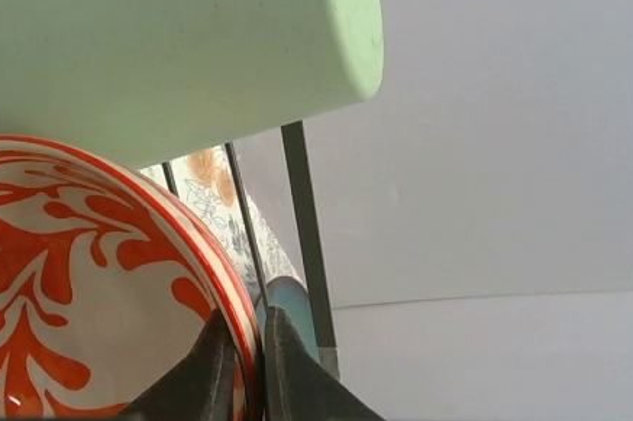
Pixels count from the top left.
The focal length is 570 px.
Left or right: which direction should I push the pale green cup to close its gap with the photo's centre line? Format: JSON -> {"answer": "right"}
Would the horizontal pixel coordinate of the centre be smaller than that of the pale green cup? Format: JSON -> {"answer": "no"}
